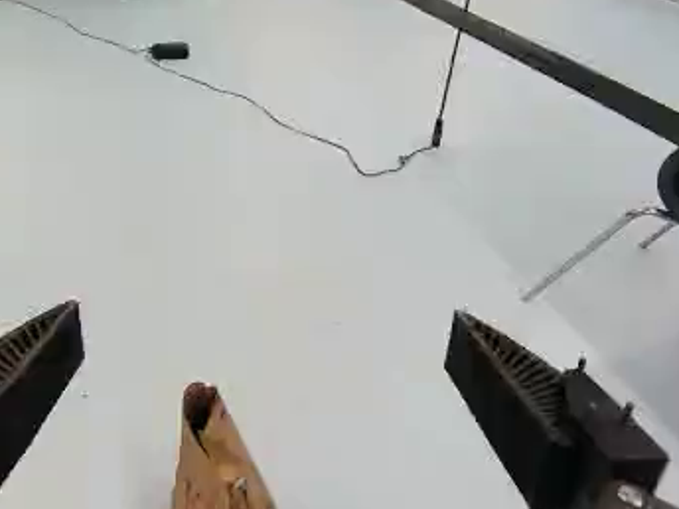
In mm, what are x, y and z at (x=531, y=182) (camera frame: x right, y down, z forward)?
(681, -266, 1809)

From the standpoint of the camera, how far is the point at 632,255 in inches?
63.05

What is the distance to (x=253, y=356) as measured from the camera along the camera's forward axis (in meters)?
1.141

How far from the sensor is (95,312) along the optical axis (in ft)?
3.772

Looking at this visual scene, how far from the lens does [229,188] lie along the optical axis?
156.7 centimetres

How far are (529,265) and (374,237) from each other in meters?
0.458

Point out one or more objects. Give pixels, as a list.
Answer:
- thin cable (279, 121)

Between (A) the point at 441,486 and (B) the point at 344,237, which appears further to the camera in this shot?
(B) the point at 344,237

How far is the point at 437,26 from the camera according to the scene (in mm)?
2847

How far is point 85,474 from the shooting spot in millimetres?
901

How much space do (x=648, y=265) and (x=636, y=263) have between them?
3.4cm

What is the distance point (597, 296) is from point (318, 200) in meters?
0.843

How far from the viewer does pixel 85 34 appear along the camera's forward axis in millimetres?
2341

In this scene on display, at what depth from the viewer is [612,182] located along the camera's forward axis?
1.871 metres

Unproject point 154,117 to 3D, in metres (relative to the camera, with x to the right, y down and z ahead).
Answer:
(-0.763, -0.568, 1.824)

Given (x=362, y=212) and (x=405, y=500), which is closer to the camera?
(x=405, y=500)

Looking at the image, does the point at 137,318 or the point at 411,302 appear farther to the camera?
the point at 411,302

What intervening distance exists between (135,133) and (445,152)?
1215 mm
